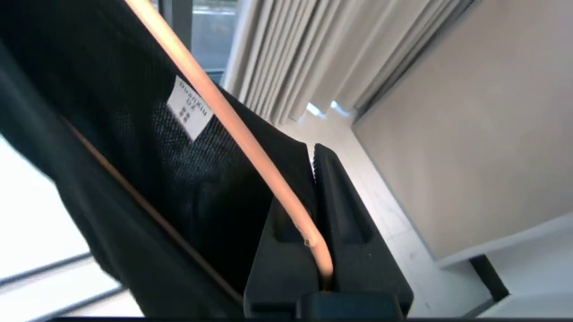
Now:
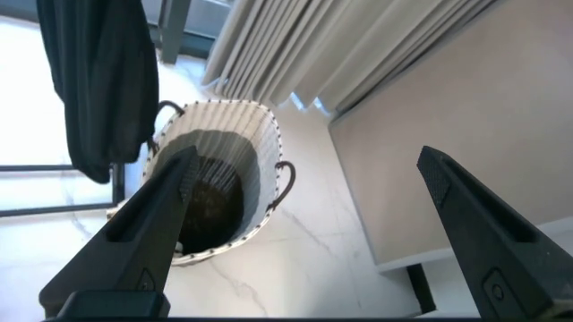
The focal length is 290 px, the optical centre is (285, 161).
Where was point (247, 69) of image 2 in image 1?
[261, 96]
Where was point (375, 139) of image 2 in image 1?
[406, 133]
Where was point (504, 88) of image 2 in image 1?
[546, 56]
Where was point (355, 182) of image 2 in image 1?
[394, 180]
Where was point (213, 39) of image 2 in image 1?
[222, 72]
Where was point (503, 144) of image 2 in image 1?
[557, 118]
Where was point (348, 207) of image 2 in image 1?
[393, 208]
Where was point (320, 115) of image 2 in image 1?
[339, 117]
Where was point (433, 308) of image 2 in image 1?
[506, 293]
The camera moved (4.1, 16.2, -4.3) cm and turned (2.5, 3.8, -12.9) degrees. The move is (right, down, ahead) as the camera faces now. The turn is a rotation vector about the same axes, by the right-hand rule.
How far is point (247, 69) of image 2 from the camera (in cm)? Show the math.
Same point in image 1: (261, 96)
Lens distortion: small
With the camera's turn undone = (261, 96) rotated by (-2.5, -3.8, 12.9) degrees = (256, 103)
Parallax in y = 103 - 69 = 34 px
Pixels from centre = 103 - 161 = -58 px
Depth = (focal length * move down - pixels from centre * move ahead) / parallax = (290 * 16.2 - (-58) * (-4.3)) / 34 = (4698 - 249.4) / 34 = 4448.6 / 34 = 130.8 cm
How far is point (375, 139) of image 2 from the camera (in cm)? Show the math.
Same point in image 1: (406, 133)
Lens distortion: small
With the camera's turn undone = (406, 133) rotated by (-2.5, -3.8, 12.9) degrees = (386, 171)
Parallax in y = 171 - 139 = 32 px
Pixels from centre = 171 - 161 = 10 px
Depth = (focal length * move down - pixels from centre * move ahead) / parallax = (290 * 16.2 - 10 * (-4.3)) / 32 = (4698 - (-43)) / 32 = 4741 / 32 = 148.2 cm
